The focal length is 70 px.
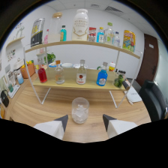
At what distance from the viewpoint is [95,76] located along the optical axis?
0.34m

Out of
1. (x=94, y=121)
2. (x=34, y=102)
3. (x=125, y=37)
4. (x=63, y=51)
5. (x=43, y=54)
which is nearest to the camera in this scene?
(x=125, y=37)

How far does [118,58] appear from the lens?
0.36m

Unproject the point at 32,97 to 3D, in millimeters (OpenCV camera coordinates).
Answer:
(-378, 99, 362)

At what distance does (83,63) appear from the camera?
0.750ft

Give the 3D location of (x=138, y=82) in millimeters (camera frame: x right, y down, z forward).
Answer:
(2453, -72, 2186)

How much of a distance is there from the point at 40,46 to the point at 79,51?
184.0 centimetres

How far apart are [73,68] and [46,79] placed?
18.8cm

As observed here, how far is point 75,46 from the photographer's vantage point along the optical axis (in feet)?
5.56

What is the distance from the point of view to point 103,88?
10.31 inches

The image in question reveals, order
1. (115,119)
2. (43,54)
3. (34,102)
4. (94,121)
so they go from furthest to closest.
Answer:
(43,54), (34,102), (94,121), (115,119)

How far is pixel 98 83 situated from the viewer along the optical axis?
10.60 inches

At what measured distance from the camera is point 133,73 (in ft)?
7.17

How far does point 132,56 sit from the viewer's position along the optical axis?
1.78m

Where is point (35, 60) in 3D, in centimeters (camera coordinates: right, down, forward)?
(-56.0, -27.9, 56.2)

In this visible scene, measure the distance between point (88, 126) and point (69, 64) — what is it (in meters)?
0.60

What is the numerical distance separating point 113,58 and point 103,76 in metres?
2.05

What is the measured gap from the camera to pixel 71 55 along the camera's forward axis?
1.84 meters

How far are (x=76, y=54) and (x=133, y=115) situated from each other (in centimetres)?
196.9

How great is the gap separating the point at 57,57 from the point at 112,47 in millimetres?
2070

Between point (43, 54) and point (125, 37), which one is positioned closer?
point (125, 37)

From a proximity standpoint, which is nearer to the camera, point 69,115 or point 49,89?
point 69,115

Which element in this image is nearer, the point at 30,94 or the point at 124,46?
the point at 124,46
